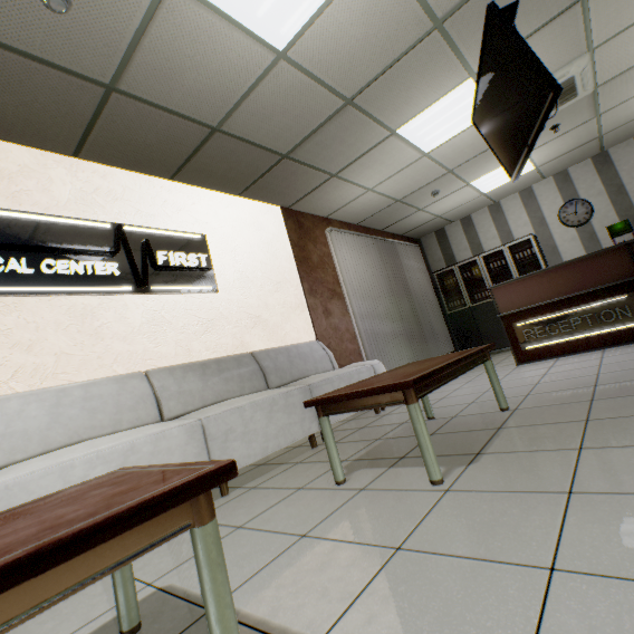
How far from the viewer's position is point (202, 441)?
260 cm

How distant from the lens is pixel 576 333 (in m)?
4.77

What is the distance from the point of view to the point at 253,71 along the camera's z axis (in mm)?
2987

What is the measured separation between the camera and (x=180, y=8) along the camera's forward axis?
232 cm

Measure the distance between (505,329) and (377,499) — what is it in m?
4.24

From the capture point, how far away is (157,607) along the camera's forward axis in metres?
1.40

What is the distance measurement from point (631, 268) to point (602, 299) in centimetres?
46

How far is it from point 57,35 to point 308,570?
135 inches

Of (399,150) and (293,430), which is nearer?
(293,430)

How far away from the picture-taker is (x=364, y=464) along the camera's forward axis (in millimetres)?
2522

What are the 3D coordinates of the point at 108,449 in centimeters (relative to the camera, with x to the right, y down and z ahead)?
(-126, 79, 215)

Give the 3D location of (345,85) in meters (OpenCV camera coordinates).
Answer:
(0.28, -2.29, 3.44)

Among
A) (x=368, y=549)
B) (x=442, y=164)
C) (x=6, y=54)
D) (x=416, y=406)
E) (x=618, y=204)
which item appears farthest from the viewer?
(x=618, y=204)

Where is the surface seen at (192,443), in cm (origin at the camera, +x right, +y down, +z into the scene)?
(-88, 89, 253)

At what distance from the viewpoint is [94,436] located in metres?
2.62

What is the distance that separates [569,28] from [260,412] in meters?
4.80

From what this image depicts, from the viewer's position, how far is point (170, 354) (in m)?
3.55

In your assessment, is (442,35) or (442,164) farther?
(442,164)

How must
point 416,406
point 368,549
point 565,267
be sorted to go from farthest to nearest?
point 565,267
point 416,406
point 368,549

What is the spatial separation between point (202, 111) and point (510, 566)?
3.80m

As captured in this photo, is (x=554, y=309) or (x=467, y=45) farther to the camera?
(x=554, y=309)

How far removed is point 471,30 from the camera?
3222 millimetres

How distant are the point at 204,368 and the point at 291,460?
48.1 inches
